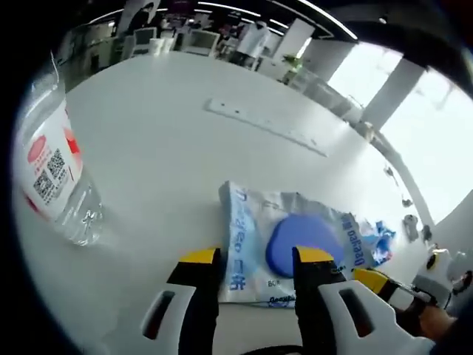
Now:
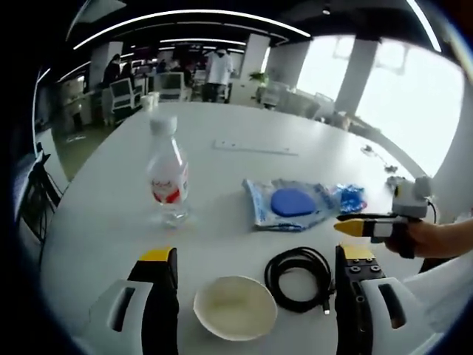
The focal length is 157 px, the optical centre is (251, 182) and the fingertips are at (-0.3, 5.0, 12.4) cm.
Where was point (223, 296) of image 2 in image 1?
out of view
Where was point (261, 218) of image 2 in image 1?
[235, 283]
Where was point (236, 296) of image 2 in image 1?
out of view
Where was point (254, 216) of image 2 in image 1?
[223, 277]
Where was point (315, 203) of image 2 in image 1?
[340, 251]
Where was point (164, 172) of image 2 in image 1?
out of view
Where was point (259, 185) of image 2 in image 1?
[257, 198]
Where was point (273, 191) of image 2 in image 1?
[280, 215]
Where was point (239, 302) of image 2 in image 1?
out of view
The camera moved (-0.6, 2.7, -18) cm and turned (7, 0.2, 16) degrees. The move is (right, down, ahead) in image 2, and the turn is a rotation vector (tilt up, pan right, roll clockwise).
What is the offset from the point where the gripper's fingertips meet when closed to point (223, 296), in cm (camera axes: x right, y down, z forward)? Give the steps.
Match in image 1: out of view, so can't triangulate
Estimated depth: about 13.2 cm
Right of the camera: about -3.1 cm
Down from the camera: about 12.1 cm
From the fingertips = (right, down, depth) - fingertips = (-3.1, 12.1, 13.2) - (-0.3, 5.0, 12.4) = (-2.8, 7.1, 0.8) cm
Between the fingers? no
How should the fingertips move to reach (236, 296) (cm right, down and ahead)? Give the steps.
Match in image 1: out of view, so can't triangulate
Estimated depth: about 13.6 cm
Right of the camera: about -1.6 cm
Down from the camera: about 12.2 cm
From the fingertips = (right, down, depth) - fingertips = (-1.6, 12.2, 13.6) - (-0.3, 5.0, 12.4) = (-1.3, 7.2, 1.2) cm
Between the fingers? no
